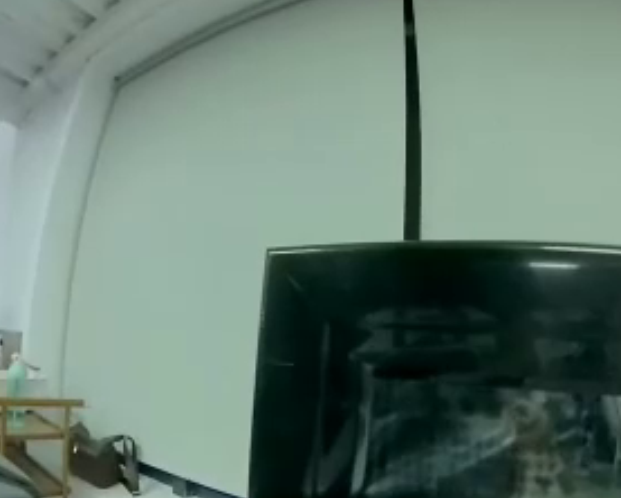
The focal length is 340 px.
How far is the surface at (314, 90) from the surface at (41, 229)?
1: 880 millimeters
2: 547 millimeters
3: 2275 millimeters
4: 1415 millimeters
Answer:
4
How much distance lies between the surface at (61, 476) and the surface at (61, 391), point to point?
1: 529 millimeters
2: 190 millimeters
3: 317 millimeters
Answer:
1
Depth estimate for the surface at (41, 229), please.
1: 745 millimeters
2: 1480 millimeters
Answer:
2
How far off is the surface at (494, 124) from whoever took this picture?
1: 943 millimeters
2: 499 millimeters
Answer:
1
